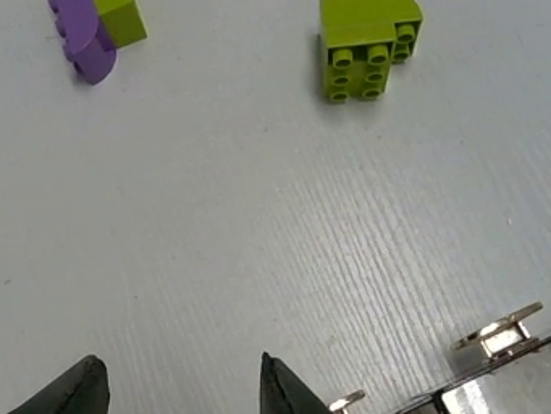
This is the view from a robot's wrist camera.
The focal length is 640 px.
- From the camera's view, is the claim 'the green lego at pixel <372, 26> is not right of the purple lego at pixel <88, 42>' mistaken?
= yes
- In the camera's view, which direction should the gripper travel to reach the purple lego at pixel <88, 42>, right or left?
= left
- Where would you grab the green lego at pixel <372, 26>, its right or left side, to pull it in toward the middle of the image?
= left
